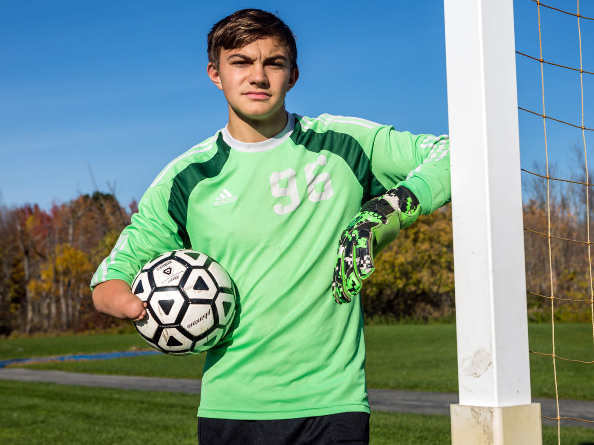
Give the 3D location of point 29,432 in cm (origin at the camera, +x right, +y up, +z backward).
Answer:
(-318, -250, -802)

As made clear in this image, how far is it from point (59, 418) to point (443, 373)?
6.92 metres

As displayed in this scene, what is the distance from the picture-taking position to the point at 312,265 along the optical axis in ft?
7.63

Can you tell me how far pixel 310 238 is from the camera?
2.35 m

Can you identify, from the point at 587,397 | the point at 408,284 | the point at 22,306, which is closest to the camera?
the point at 587,397

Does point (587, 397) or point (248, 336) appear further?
point (587, 397)

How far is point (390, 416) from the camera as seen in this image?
26.1ft

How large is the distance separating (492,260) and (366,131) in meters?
0.84

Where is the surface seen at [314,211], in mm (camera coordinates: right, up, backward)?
(64, 40, -2377)

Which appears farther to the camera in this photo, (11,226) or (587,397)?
(11,226)

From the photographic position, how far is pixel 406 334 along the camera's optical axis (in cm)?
2210

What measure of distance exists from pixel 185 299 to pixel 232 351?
0.25 metres

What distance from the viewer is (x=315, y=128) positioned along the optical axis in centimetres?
254

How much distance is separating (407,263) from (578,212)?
9.86 metres

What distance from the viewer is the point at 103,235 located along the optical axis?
49507mm

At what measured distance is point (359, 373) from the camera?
2301mm

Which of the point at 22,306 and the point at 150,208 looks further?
the point at 22,306

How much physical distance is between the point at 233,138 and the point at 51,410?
8.39 meters

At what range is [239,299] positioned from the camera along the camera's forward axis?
93.5 inches

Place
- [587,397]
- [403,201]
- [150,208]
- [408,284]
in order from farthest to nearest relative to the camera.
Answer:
[408,284] → [587,397] → [150,208] → [403,201]

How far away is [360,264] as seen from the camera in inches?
77.9

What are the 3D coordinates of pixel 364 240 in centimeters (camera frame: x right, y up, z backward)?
(20, -5, -198)

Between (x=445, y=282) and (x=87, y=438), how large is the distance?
25673mm
